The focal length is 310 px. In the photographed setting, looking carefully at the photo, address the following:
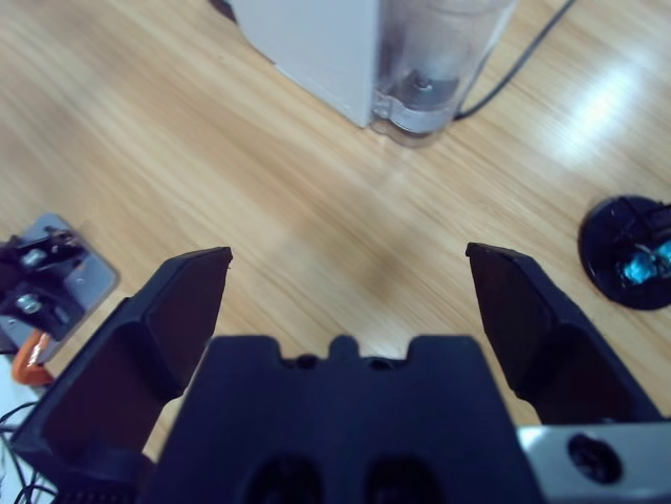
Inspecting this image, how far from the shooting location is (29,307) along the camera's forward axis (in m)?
0.258

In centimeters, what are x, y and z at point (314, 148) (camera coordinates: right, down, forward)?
(-3.1, -12.2, 32.2)

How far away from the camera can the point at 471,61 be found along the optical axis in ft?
0.727

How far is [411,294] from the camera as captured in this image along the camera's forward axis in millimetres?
293

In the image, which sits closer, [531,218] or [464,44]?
[464,44]

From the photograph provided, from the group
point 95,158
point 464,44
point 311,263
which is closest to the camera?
point 464,44

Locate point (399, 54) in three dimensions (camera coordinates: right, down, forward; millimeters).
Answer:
(41, -153, 224)

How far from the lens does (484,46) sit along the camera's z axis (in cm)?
21.4

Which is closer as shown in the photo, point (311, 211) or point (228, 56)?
point (311, 211)

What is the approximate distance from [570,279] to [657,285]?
7.7 centimetres

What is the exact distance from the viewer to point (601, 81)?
328 millimetres

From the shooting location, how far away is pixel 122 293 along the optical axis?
0.297 metres

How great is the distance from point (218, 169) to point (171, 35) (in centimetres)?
18.3

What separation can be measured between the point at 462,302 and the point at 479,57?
7.79 inches

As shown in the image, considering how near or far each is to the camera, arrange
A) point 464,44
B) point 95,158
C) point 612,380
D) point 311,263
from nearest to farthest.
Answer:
point 612,380 < point 464,44 < point 311,263 < point 95,158

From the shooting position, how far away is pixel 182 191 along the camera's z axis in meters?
0.316

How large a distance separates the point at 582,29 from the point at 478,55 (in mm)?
243

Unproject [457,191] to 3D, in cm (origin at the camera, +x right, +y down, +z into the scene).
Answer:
(11.3, -7.4, 31.0)

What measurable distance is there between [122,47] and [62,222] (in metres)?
0.213

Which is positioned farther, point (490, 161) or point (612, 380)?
point (490, 161)

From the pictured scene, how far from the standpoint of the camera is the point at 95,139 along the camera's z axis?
329mm

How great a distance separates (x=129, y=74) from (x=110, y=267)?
220mm

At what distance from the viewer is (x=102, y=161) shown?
0.325m
